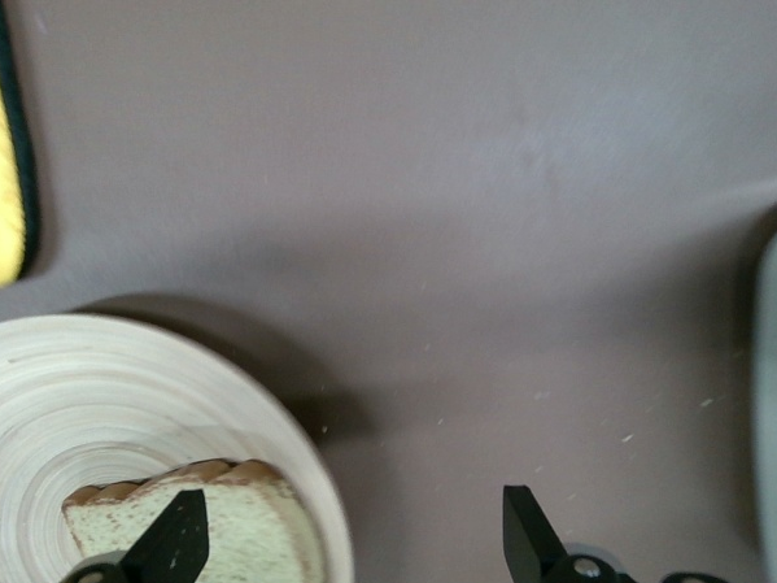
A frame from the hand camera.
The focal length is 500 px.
How far from the tips of my gripper is the plate located at (100, 390)?
19.4 centimetres.
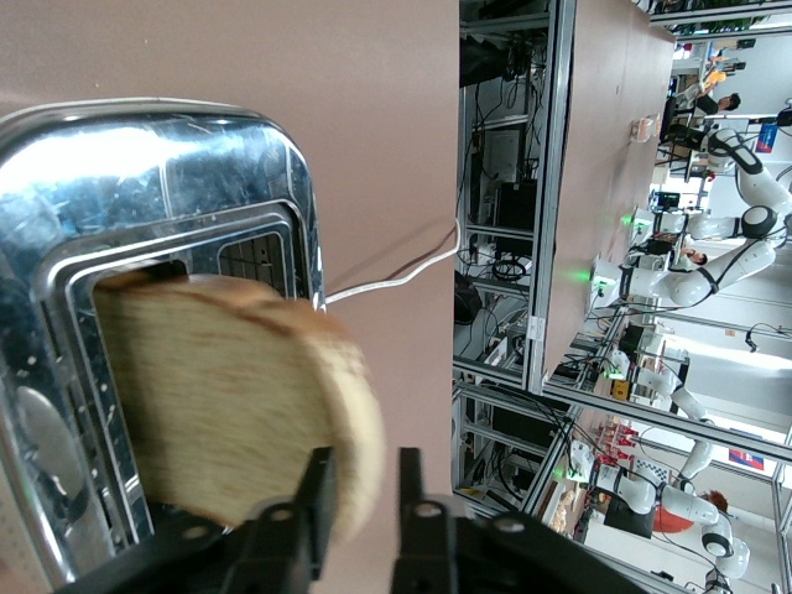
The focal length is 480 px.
How far from the tips of my gripper is the bread located at (224, 396)?
5.9 centimetres.
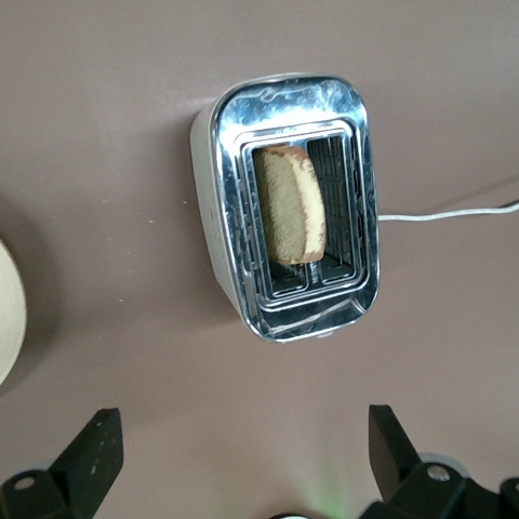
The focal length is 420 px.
How far from the tips of my gripper is the toaster located at (287, 103)?
27.9 centimetres.
